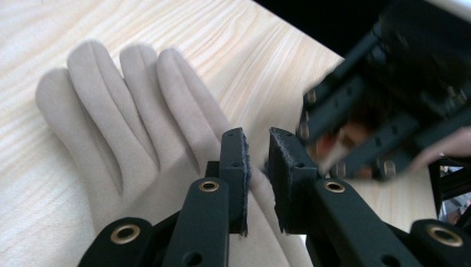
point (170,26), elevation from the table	0.0 centimeters
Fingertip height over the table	6.1 centimeters
